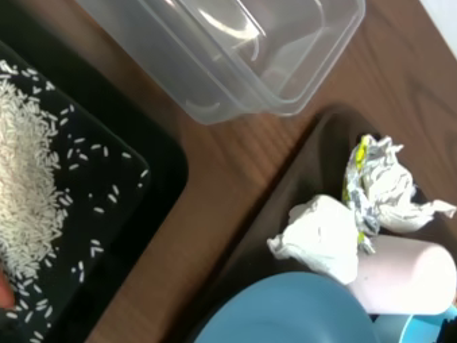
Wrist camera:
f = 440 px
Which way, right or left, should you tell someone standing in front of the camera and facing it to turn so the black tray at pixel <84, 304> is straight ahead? right
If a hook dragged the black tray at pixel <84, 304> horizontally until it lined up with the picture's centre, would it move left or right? right
